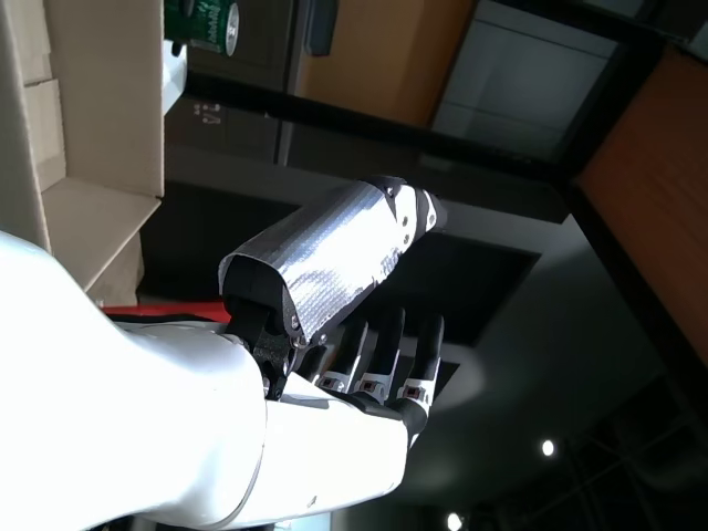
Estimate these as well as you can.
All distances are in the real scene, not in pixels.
Between point (639, 173) and point (560, 280), what's the distance? Around 2.27m.
Point (559, 509) or point (560, 280), farther from camera? Point (559, 509).
What's the range from the camera to point (639, 173)? Around 0.71m.
